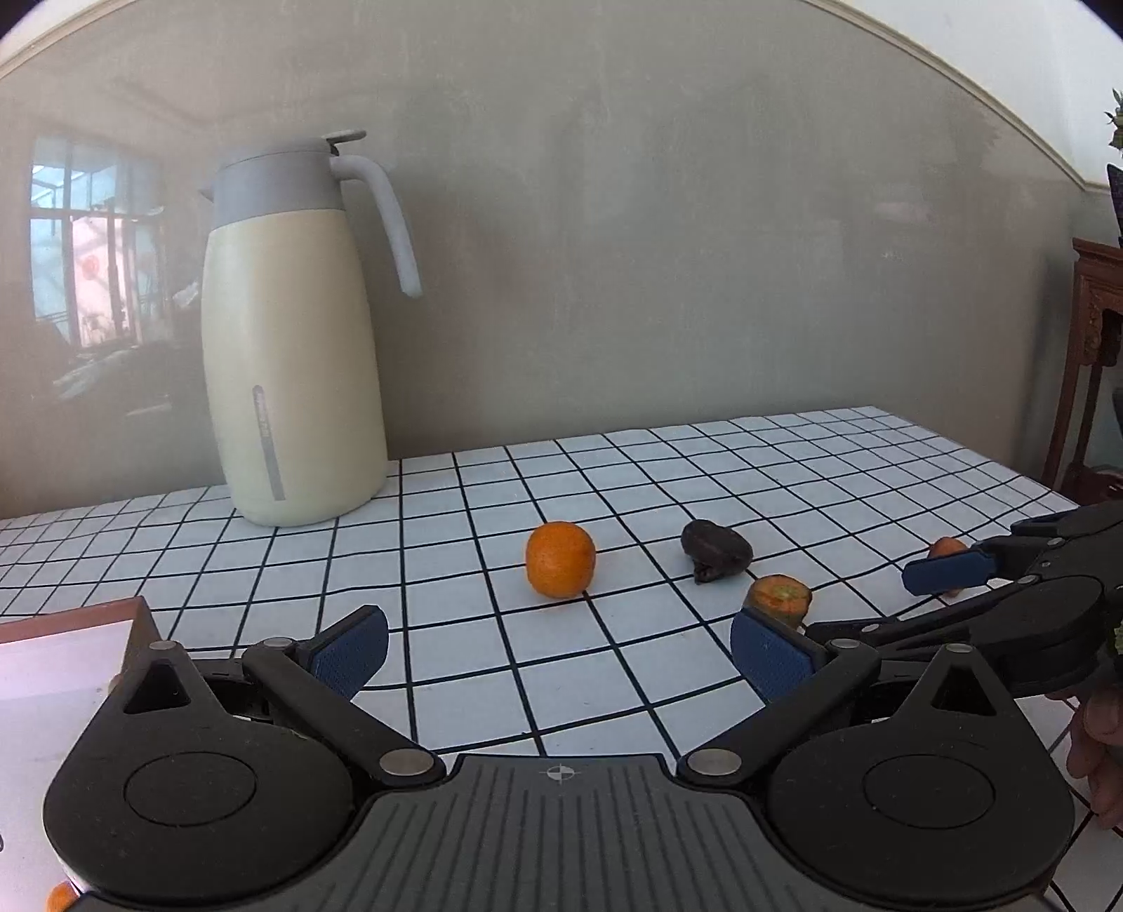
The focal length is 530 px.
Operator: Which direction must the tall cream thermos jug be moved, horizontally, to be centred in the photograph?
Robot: right
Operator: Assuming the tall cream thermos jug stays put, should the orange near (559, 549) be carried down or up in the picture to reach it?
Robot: up
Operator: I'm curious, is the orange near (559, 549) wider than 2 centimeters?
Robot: Yep.
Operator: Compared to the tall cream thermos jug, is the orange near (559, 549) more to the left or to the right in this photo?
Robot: right
